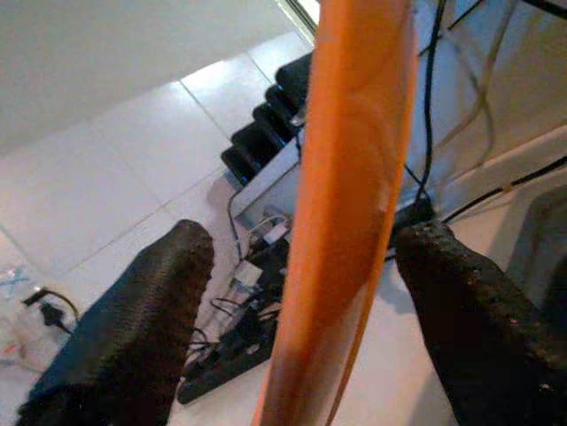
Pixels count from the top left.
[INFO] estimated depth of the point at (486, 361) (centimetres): 6.5
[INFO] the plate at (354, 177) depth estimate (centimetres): 6.1
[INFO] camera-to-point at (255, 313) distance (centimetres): 60.2
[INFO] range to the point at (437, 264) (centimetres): 8.1
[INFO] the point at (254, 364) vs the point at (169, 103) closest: point at (254, 364)
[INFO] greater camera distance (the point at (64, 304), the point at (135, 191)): point at (135, 191)
